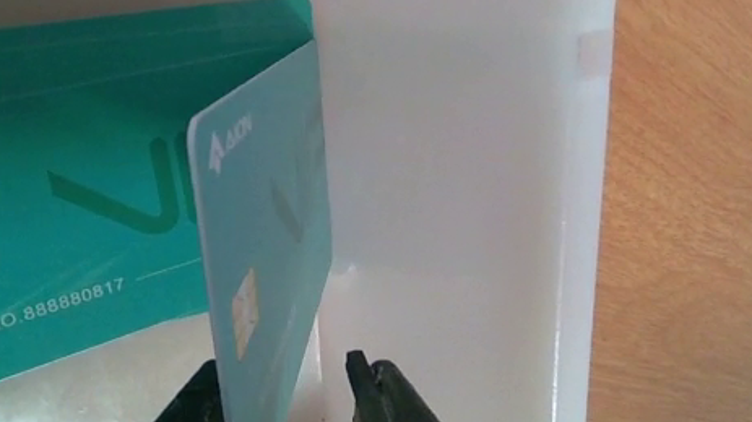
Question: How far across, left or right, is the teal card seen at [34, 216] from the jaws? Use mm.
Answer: Approximately 51 millimeters left.

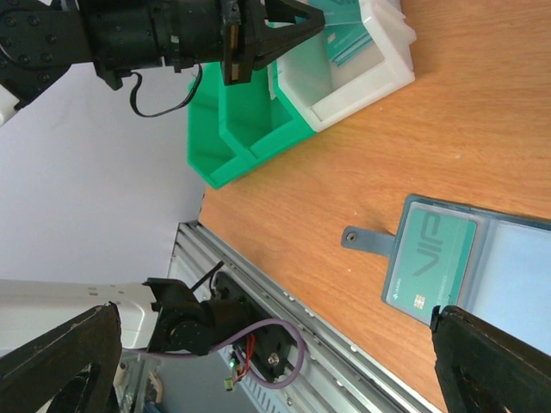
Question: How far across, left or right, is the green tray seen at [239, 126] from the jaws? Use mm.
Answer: Approximately 49 millimeters left.

